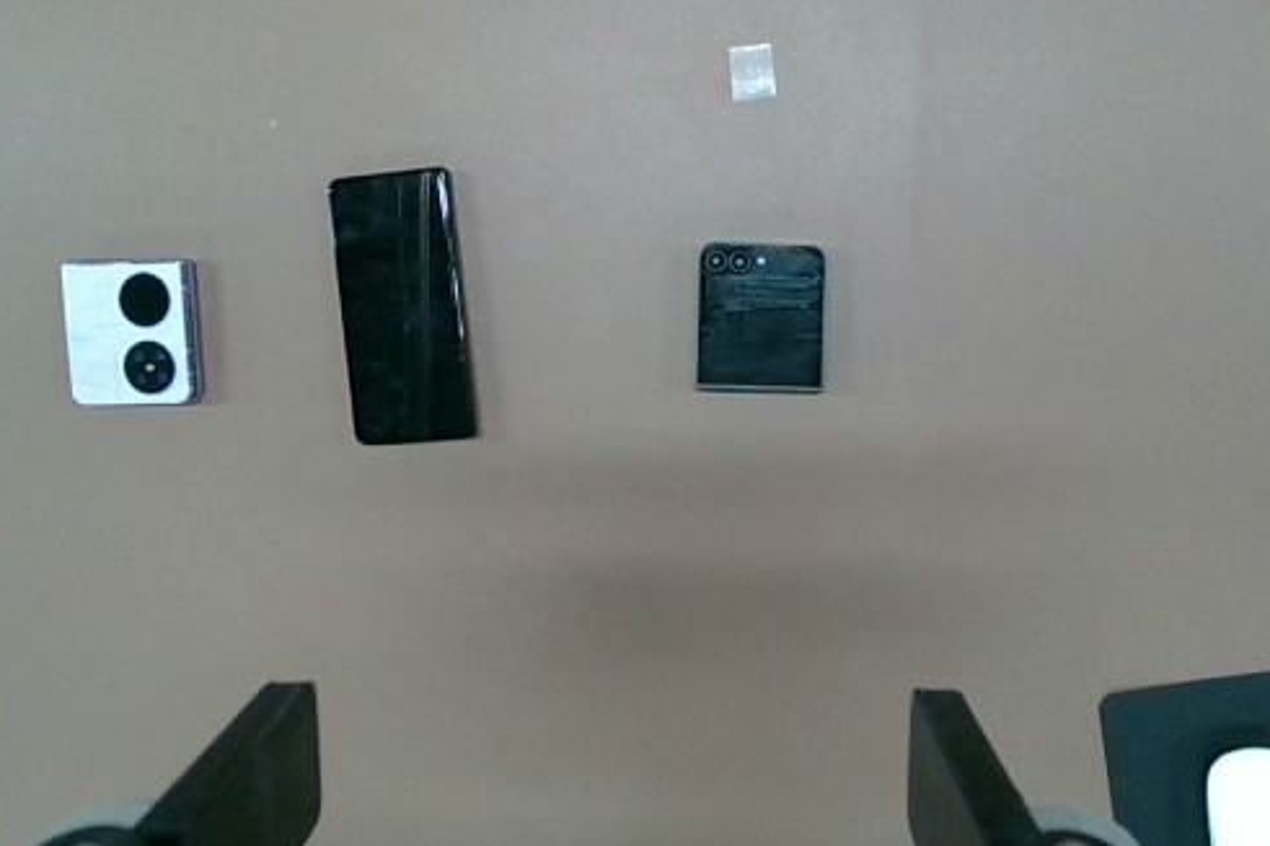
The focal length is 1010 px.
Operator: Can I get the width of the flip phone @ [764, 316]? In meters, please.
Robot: My estimate is 0.07 meters.
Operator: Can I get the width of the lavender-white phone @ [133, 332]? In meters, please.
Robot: My estimate is 0.08 meters.
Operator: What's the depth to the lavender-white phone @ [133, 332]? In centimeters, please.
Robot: About 59 centimeters.
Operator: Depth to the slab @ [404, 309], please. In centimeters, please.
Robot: 58 centimeters, roughly.
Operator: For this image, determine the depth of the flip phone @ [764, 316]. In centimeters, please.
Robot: Depth: 57 centimeters.
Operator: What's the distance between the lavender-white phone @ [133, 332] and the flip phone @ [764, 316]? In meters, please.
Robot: Approximately 0.37 meters.
